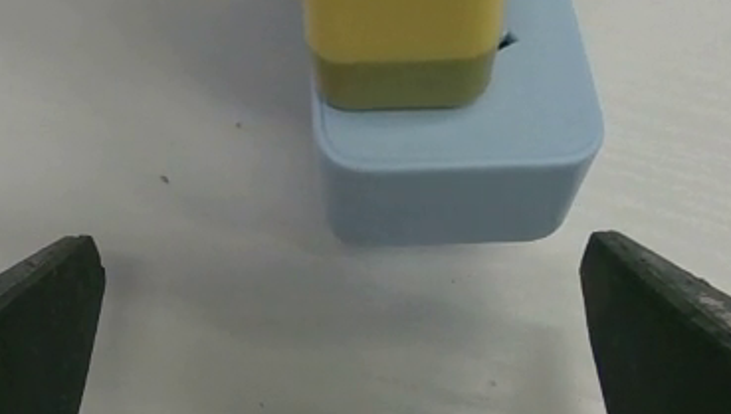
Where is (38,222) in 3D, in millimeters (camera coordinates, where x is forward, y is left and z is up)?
(181, 69, -3)

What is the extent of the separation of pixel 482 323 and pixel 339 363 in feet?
0.096

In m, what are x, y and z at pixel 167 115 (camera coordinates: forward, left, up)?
(0.194, 0.045, 0.021)

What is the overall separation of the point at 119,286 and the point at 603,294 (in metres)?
0.095

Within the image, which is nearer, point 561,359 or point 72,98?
point 561,359

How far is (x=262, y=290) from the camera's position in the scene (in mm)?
175

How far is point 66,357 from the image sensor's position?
0.431ft

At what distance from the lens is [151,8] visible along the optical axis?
0.207 m

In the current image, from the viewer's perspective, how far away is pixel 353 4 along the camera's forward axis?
0.340ft

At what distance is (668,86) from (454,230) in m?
0.091

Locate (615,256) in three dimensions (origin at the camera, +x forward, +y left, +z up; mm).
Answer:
(132, -38, -7)

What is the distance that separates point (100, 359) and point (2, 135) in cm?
5.9

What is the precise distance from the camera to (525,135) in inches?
4.77

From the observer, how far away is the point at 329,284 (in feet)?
0.576

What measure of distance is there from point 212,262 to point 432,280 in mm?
45

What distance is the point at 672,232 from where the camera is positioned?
182mm

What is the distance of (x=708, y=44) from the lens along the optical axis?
205 millimetres

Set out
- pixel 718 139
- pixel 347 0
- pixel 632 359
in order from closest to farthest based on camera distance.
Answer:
pixel 347 0
pixel 632 359
pixel 718 139

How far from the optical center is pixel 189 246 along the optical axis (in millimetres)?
179

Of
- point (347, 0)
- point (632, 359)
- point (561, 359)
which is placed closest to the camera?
point (347, 0)

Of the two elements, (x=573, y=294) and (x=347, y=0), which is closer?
(x=347, y=0)

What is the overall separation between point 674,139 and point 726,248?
2.7cm
